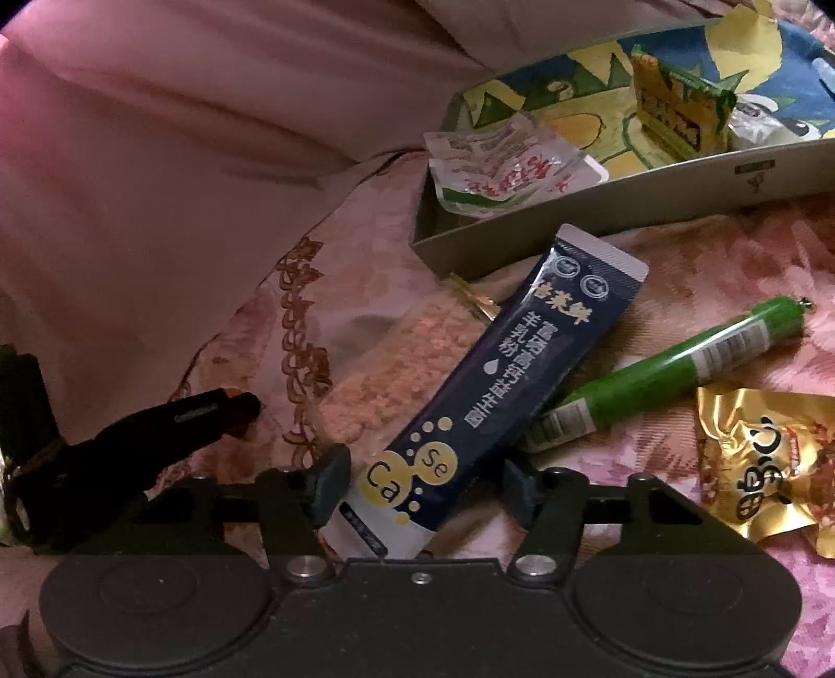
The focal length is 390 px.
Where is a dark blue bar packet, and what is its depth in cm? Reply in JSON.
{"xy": [581, 286], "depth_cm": 14.9}
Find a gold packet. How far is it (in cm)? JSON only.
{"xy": [740, 476], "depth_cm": 9.6}
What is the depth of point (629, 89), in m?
0.237
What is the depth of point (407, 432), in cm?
14.9
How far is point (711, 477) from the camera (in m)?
0.105
